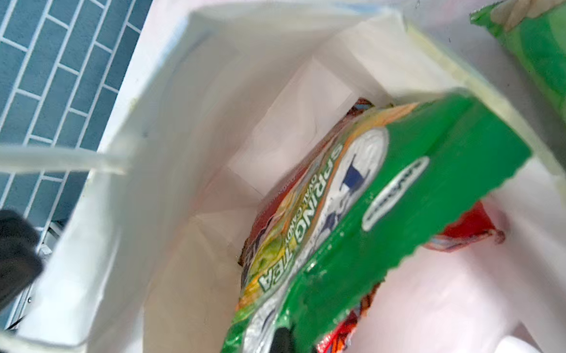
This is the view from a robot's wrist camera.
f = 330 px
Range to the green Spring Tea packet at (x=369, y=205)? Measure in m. roughly 0.089m
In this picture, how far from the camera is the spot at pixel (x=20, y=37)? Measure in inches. roughly 20.1in
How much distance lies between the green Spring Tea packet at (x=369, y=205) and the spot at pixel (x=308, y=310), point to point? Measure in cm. roughly 3.0cm
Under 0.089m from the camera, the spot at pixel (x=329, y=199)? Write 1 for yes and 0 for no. 0
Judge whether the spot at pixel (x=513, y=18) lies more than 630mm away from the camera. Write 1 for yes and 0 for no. 0
